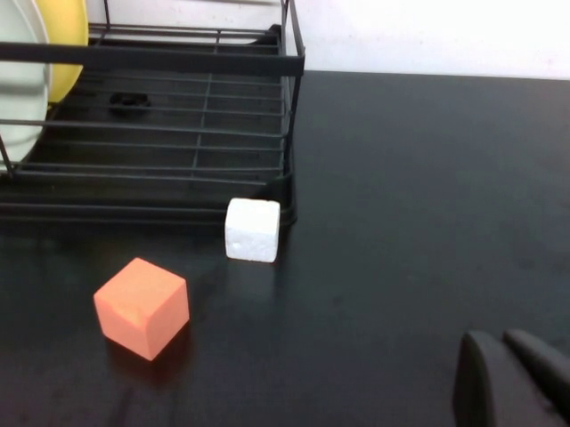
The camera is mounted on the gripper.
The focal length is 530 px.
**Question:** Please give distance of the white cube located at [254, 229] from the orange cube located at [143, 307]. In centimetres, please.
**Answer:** Best guess: 8.5 centimetres.

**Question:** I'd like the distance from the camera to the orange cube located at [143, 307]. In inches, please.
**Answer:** Approximately 10.2 inches.

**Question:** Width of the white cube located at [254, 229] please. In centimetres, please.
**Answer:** About 3.2 centimetres across.

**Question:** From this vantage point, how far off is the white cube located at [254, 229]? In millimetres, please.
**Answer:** It's about 317 millimetres away.

